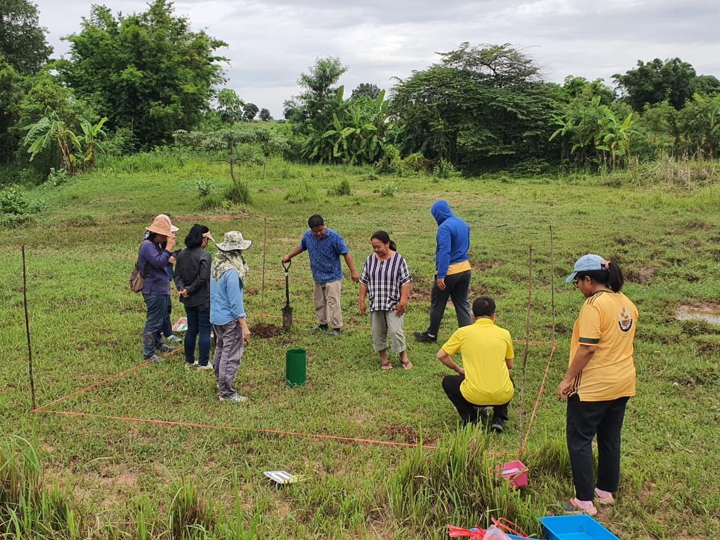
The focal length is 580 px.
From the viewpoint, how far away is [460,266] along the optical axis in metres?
6.62

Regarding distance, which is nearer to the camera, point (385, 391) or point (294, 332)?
point (385, 391)

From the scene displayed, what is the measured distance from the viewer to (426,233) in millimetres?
13284

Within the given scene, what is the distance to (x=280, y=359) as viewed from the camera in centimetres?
651

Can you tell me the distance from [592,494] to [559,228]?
10.3 m

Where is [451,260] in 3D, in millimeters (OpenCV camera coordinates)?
(1048, -111, 6625)

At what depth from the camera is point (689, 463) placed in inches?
164

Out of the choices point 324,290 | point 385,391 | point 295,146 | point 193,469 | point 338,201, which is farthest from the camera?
point 295,146

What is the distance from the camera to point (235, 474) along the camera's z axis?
357 centimetres

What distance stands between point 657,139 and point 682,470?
73.4 ft

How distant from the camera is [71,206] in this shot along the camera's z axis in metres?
18.2

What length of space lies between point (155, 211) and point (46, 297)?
327 inches

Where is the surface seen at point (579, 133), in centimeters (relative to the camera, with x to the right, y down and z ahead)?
(882, -547, 2311)

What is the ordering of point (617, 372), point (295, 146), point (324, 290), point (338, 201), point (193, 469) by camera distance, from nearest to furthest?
point (617, 372) → point (193, 469) → point (324, 290) → point (338, 201) → point (295, 146)

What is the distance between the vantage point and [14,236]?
44.8 ft

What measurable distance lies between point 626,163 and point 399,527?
842 inches

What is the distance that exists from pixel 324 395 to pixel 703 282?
6.74m

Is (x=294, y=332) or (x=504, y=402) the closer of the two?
(x=504, y=402)

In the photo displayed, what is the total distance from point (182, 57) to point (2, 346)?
26671 millimetres

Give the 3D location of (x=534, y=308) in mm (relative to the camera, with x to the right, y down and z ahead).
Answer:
(2495, 551, 8252)

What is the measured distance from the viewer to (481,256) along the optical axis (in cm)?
1091

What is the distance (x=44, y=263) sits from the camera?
1068cm
